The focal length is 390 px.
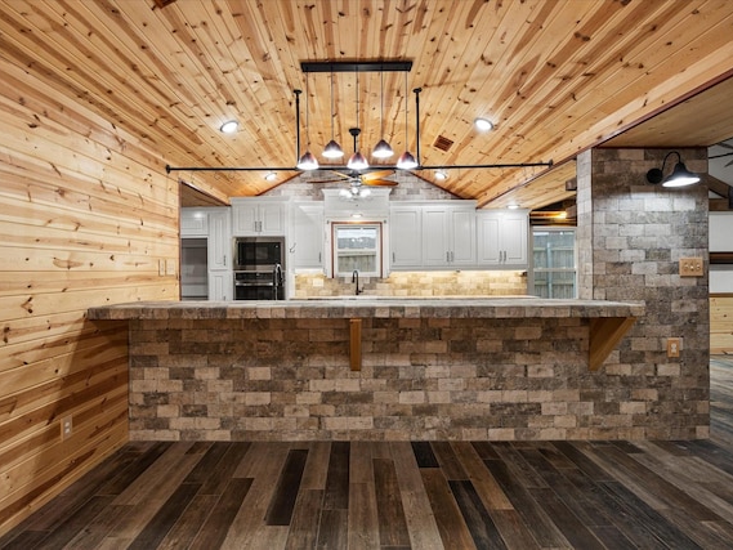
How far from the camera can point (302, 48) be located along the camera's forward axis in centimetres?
247

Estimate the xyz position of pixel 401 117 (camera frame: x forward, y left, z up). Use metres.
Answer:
(3.77, -0.33, 1.50)

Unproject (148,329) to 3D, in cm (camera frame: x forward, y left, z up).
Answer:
(282, 161, -40)

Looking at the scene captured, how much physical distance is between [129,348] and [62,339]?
2.24 ft

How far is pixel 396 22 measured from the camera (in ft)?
7.39

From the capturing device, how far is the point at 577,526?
6.40ft

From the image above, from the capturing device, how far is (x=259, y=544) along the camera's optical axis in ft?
5.79

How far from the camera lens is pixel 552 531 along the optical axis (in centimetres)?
190

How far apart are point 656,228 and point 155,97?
3756 millimetres

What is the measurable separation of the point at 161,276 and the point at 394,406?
2.17 metres

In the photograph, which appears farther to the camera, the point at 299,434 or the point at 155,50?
the point at 299,434

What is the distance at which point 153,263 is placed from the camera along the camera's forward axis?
3.09 metres

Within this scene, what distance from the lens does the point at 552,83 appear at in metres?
2.67

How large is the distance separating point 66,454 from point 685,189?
4.57m

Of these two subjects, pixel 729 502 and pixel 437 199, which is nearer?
pixel 729 502

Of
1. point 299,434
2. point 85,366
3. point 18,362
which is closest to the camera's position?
point 18,362

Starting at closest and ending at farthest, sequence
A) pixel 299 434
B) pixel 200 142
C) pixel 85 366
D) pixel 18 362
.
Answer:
pixel 18 362 < pixel 85 366 < pixel 299 434 < pixel 200 142

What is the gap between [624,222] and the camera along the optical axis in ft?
10.1

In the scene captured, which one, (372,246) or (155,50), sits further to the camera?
(372,246)

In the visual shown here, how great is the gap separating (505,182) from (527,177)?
0.71m

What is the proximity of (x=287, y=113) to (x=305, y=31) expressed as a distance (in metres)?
1.30

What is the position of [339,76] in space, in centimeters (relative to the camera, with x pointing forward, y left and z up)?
(289, 21, 147)

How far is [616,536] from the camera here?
6.16 ft
